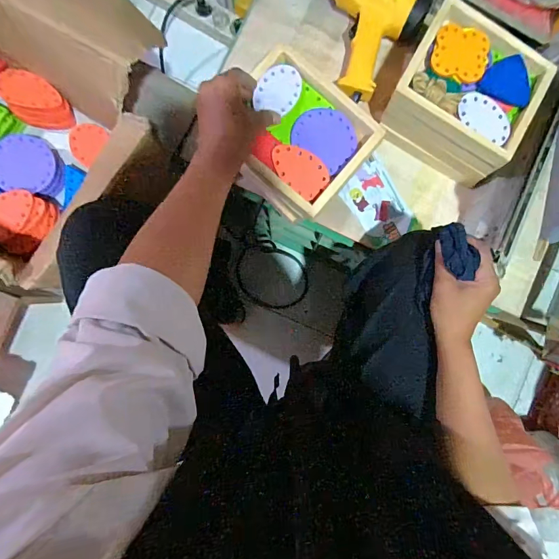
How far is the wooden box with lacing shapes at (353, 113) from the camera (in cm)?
51.4
